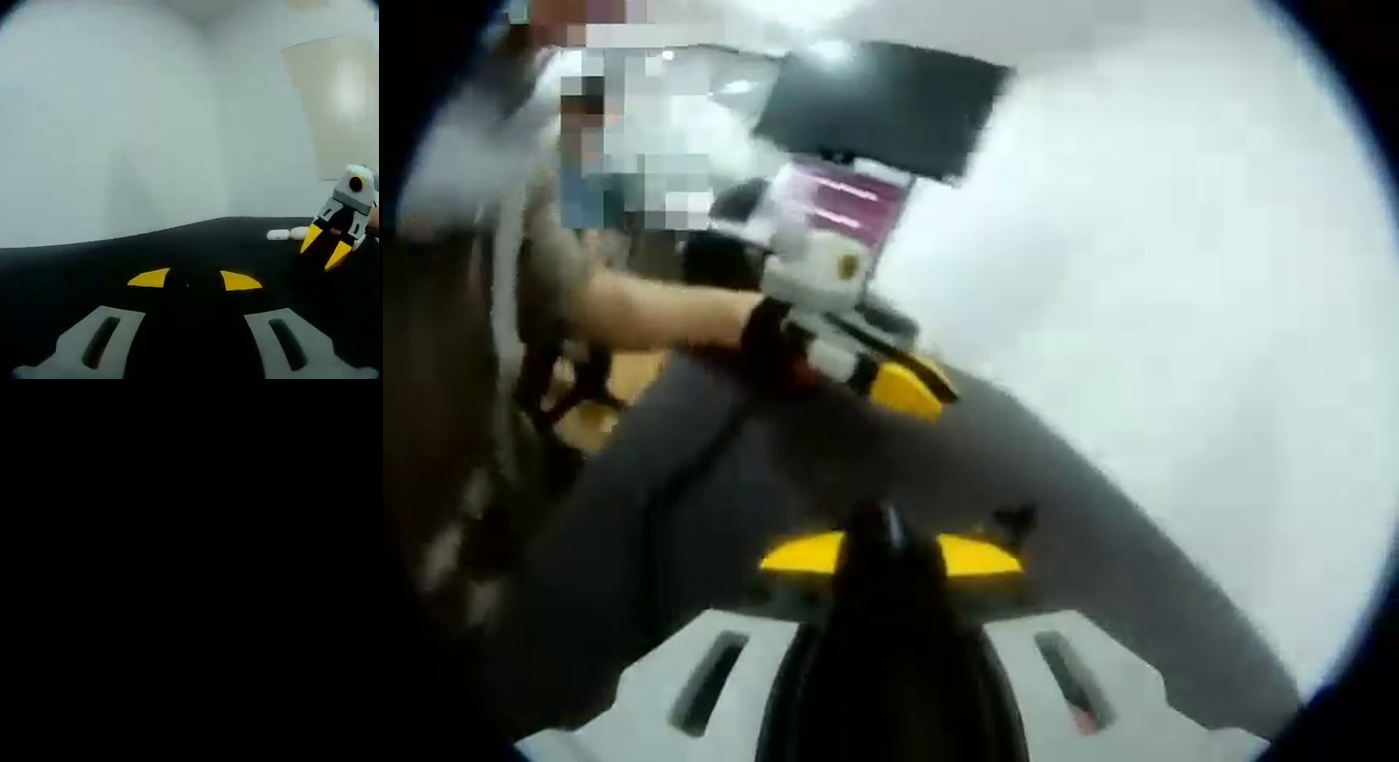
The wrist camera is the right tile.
Prompt: For this image, determine the depth of the bare forearm seen at (662, 310). [centimetres] A rough figure will do.
Response: About 26 cm.

Prompt: Tell me the distance between the surface at (973, 565) and the bare forearm seen at (662, 310). [centimetres] A rough figure will do.
Response: Just about 32 cm.

Prompt: Assess if the surface at (853, 325) is at a larger distance from the camera than the surface at (947, 280). Reply YES or NO.
Response: NO

Prompt: From this vantage point, how far off is the surface at (1113, 420)? [centimetres] A rough figure will do.
Response: It's about 56 cm away.

Prompt: The surface at (802, 349) — depth? [centimetres] A rough figure will do.
Response: It's 24 cm away.

